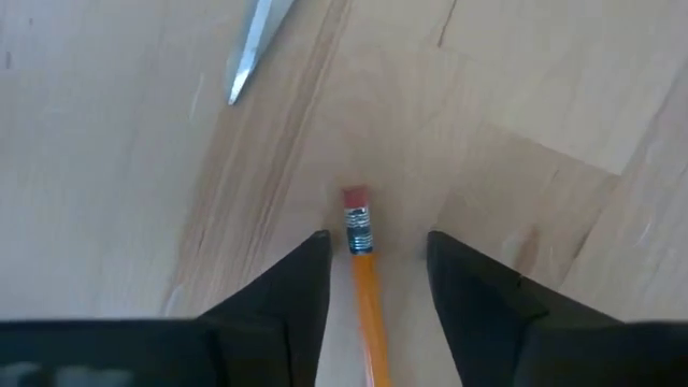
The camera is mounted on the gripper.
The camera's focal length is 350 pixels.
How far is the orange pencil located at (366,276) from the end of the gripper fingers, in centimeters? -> 0.9 cm
